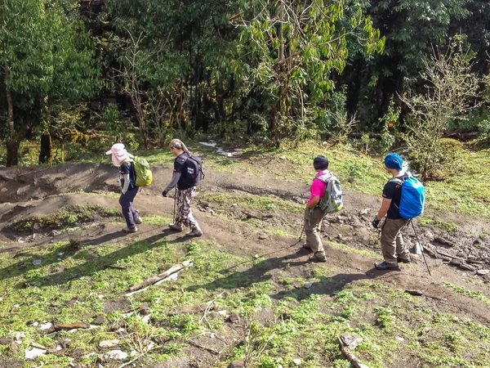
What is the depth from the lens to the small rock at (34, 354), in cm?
478.5
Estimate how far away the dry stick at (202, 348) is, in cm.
491.0
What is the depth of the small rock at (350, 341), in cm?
488.9
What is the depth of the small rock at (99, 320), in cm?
542.6
